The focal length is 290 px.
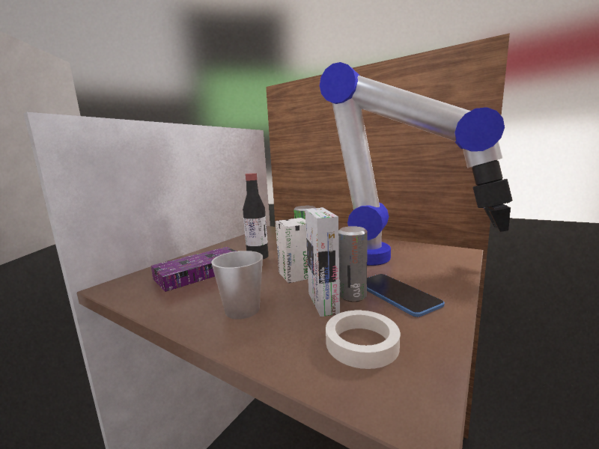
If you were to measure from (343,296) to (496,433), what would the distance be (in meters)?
0.964

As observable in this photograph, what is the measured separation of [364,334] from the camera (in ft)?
1.453

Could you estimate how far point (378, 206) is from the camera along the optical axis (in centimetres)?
71.5

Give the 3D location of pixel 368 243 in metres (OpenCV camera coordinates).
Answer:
(0.170, 0.047, 0.721)

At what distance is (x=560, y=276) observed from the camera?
86.33 inches

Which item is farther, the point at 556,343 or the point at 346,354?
the point at 556,343

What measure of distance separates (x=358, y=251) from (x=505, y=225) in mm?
317

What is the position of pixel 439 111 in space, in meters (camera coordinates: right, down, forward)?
(0.293, -0.235, 0.608)

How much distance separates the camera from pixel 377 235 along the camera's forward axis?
0.692 meters

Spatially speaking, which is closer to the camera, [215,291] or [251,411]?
[215,291]

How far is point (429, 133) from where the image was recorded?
0.861 meters

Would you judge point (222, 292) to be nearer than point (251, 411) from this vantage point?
Yes

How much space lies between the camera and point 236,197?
40.31 inches

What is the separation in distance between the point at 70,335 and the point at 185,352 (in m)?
1.812

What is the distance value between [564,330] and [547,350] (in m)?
0.266

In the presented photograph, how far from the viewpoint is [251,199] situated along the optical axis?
0.762 m

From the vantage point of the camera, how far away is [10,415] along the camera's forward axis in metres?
1.180
